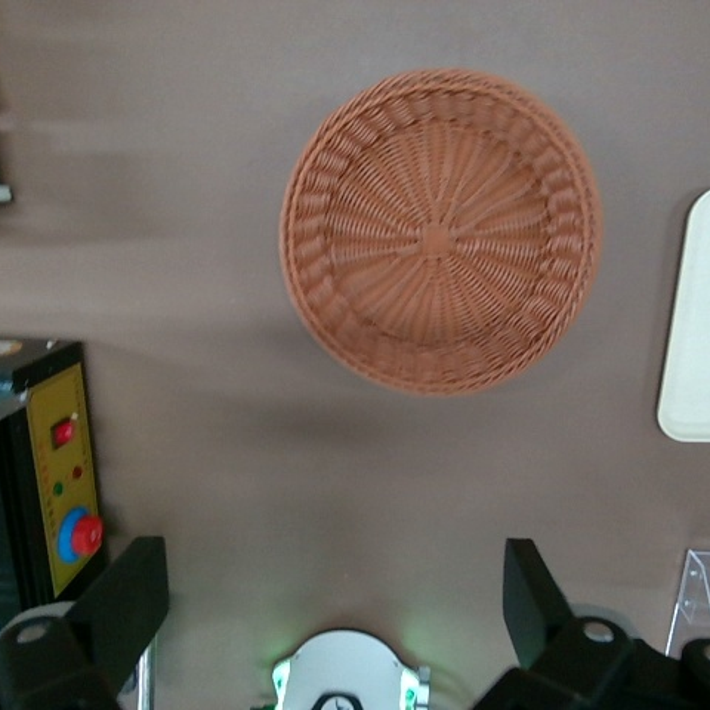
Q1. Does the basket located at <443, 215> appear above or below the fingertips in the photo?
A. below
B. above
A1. B.

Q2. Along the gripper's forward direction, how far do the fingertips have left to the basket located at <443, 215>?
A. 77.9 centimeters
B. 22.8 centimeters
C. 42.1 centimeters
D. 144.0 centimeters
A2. C.

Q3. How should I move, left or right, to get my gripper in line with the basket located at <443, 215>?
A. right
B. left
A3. A.

